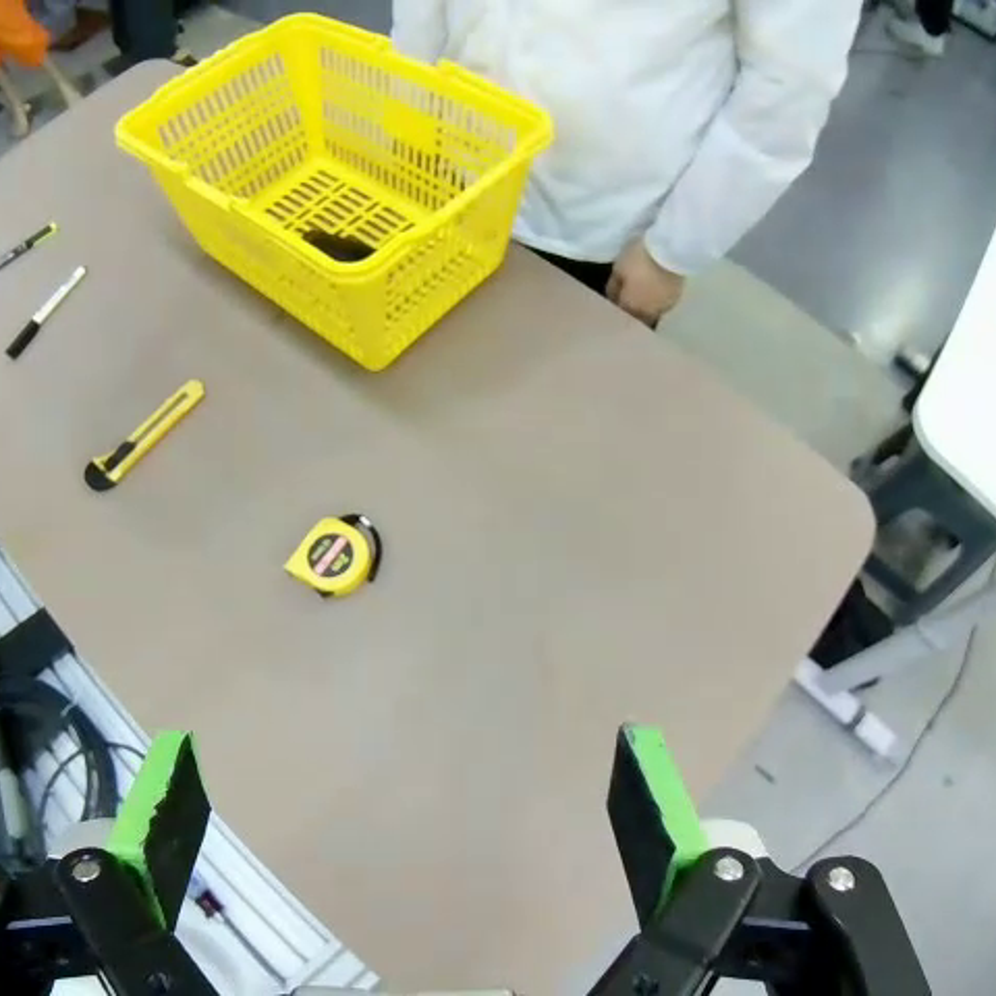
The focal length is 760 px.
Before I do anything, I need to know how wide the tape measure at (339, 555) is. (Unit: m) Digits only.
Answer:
0.065
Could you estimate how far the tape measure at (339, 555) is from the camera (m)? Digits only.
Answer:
0.612
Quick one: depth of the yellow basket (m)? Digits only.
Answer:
0.789
